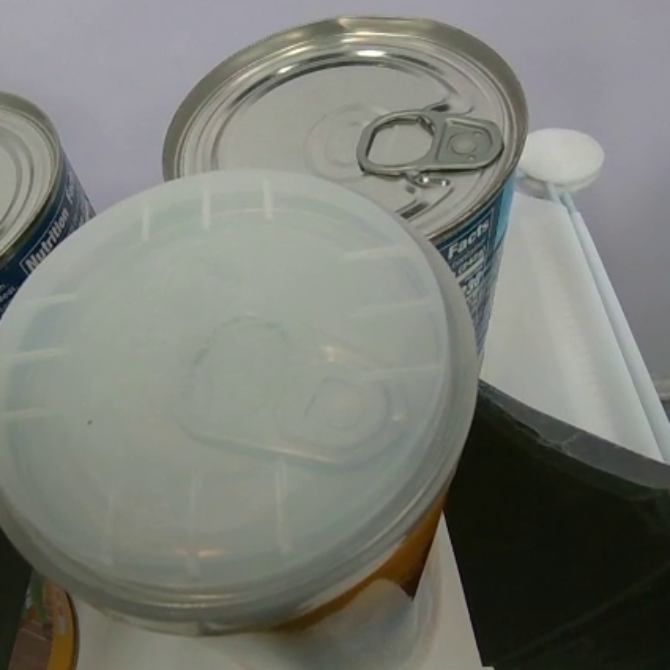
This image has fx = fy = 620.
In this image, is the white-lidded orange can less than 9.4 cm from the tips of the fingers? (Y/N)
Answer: Y
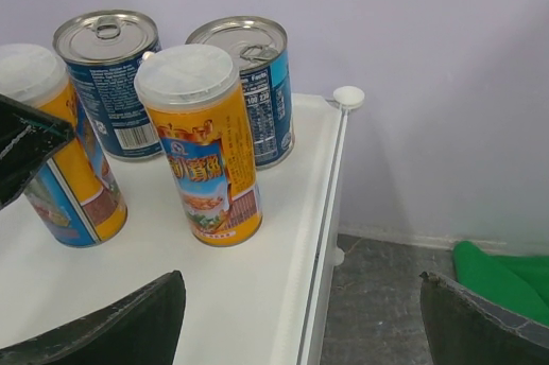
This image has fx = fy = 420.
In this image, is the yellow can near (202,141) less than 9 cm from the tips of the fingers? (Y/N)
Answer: N
